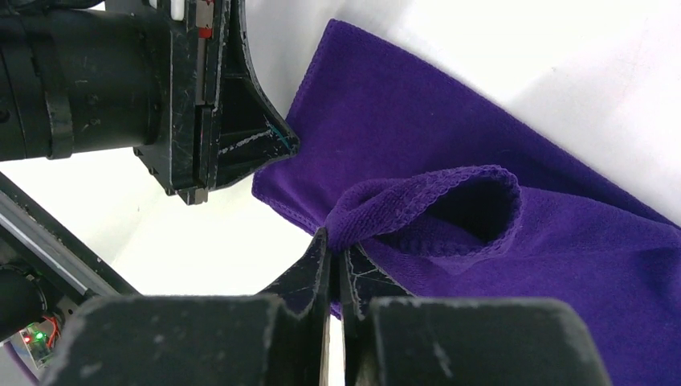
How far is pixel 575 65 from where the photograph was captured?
201 mm

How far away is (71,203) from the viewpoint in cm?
32.5

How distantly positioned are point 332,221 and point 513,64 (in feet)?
0.513

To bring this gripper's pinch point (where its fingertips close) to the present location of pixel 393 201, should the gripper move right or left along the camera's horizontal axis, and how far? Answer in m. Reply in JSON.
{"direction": "right", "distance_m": 0.023}

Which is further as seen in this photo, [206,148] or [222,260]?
[222,260]

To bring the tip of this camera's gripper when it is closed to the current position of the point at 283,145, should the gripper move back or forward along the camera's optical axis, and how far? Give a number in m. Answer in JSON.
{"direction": "forward", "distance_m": 0.067}

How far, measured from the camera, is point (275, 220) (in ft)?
0.909

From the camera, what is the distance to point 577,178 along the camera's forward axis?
21.0 cm

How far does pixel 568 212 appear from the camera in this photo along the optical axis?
0.203 meters

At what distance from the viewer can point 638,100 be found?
0.650ft

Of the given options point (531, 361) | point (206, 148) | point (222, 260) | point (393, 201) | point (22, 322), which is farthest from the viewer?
point (22, 322)

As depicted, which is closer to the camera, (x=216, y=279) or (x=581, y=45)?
(x=581, y=45)

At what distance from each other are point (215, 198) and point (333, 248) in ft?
0.645

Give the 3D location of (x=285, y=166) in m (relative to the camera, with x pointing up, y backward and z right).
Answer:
(0.020, -0.254, -0.039)

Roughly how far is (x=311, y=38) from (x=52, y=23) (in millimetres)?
144

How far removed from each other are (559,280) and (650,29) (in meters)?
0.156

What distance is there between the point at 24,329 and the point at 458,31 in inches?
19.89

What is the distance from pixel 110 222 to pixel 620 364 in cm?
42.6

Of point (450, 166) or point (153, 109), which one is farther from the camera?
point (450, 166)

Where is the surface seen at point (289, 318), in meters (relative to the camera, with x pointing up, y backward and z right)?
(-0.015, -0.041, -0.006)

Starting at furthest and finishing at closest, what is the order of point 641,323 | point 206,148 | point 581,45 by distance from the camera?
1. point 641,323
2. point 581,45
3. point 206,148

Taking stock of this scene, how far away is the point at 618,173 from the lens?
0.691 feet

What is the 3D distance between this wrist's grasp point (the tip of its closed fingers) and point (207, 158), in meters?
0.071

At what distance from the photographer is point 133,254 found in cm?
32.4

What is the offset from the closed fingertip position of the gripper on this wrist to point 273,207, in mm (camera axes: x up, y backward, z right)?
(7, -116, -48)

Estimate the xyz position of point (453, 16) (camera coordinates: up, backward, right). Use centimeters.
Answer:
(10.7, -20.8, 6.9)

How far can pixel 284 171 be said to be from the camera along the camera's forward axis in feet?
0.839
